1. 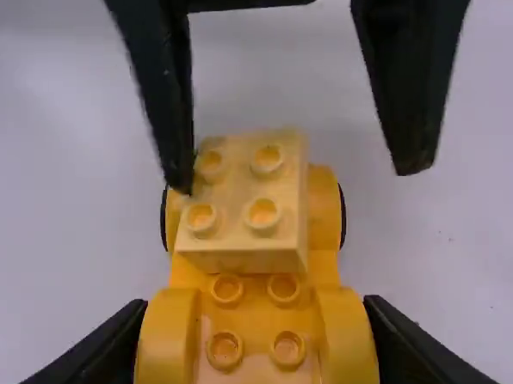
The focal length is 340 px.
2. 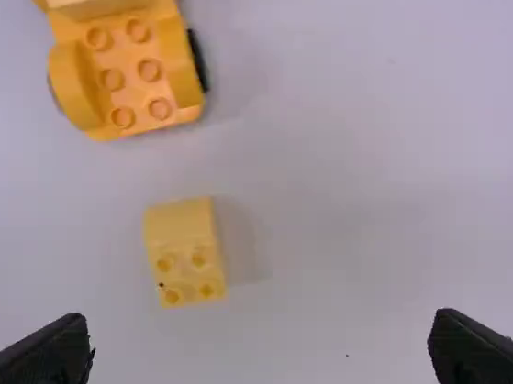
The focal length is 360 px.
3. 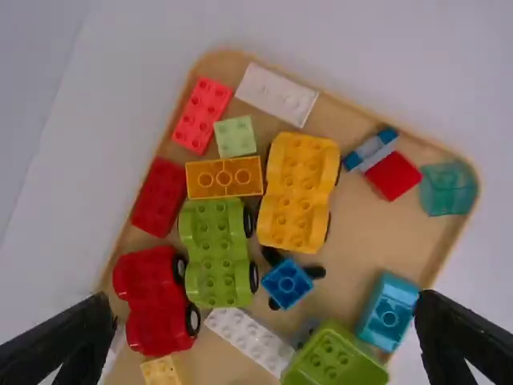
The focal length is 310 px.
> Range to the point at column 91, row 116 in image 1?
approximately 186 mm
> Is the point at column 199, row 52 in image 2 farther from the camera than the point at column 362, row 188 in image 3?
no
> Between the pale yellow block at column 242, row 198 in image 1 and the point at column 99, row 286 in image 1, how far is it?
approximately 68 mm
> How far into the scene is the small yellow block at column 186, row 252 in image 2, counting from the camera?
approximately 160 mm
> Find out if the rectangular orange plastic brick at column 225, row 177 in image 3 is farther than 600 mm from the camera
no
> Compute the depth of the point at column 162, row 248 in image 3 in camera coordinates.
approximately 278 mm
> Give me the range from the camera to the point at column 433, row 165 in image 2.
approximately 184 mm
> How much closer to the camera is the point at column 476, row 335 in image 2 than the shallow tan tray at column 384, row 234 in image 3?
199 mm
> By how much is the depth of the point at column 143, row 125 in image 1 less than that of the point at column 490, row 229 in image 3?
85 mm
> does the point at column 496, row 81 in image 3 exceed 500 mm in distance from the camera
no
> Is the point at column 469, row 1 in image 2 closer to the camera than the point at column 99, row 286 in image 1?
no
